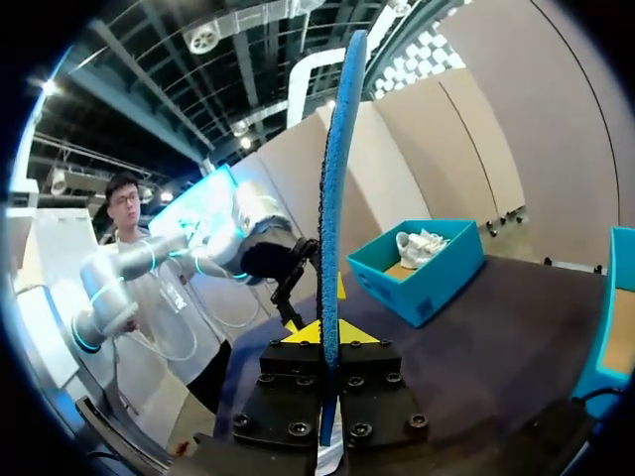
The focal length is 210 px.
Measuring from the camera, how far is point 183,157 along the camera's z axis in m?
4.89

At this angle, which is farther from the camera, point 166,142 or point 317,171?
point 166,142

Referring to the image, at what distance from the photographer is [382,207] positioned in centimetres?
179.8

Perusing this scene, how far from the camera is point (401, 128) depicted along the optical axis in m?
1.87

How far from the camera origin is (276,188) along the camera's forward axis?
6.189 feet

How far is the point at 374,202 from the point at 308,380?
69.86 inches

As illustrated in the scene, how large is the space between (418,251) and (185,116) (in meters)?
6.14

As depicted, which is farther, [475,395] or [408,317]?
[408,317]

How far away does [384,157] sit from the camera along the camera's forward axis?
185.7cm

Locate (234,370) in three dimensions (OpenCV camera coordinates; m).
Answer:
(-0.365, 0.477, 0.624)

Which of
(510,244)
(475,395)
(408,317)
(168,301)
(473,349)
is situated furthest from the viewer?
(510,244)

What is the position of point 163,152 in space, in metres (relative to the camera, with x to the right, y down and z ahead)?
(-4.972, -2.721, 4.233)

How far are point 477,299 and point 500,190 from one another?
7.080ft

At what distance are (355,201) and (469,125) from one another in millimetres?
1532

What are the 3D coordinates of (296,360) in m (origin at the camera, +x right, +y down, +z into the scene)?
(-0.014, 0.045, 0.071)

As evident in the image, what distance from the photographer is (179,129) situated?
13.264 feet

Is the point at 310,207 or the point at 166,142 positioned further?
the point at 166,142

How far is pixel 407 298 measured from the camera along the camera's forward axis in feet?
1.42

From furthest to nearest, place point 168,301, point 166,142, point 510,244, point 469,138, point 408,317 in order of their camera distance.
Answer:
1. point 166,142
2. point 469,138
3. point 510,244
4. point 168,301
5. point 408,317

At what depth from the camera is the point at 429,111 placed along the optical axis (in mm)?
1679

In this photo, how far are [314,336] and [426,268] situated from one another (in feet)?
1.32

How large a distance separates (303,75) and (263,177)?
3913 millimetres

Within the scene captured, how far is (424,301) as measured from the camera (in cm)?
44.2
